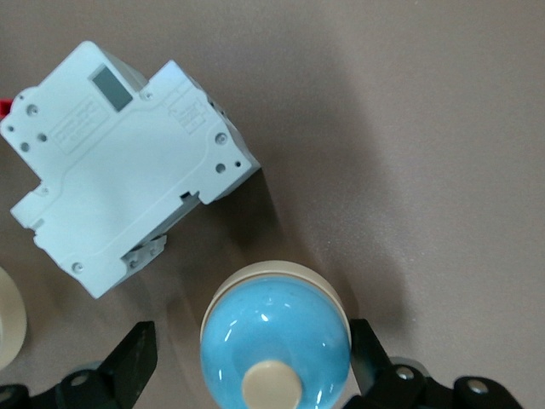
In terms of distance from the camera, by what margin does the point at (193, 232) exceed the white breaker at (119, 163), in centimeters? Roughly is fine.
4 centimetres
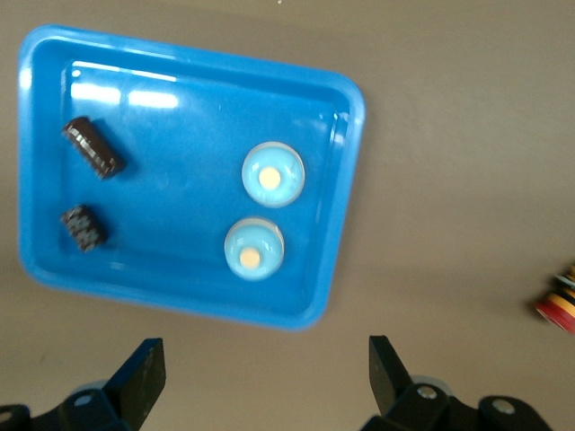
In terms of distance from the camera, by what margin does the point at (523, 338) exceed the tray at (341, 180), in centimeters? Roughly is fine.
6 centimetres
